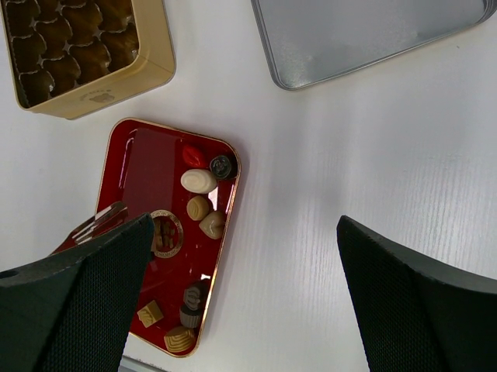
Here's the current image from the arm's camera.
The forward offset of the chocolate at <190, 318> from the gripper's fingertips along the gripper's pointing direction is 1.5 centimetres.
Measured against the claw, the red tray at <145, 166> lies left.
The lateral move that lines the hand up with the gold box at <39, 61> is 23.3 centimetres to the left.
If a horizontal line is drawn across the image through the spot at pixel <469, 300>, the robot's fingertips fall above it.
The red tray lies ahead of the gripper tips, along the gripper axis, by 16.1 centimetres.
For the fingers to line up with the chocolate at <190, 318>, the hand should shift 5.9 centimetres to the left.
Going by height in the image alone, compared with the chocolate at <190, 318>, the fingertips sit higher.
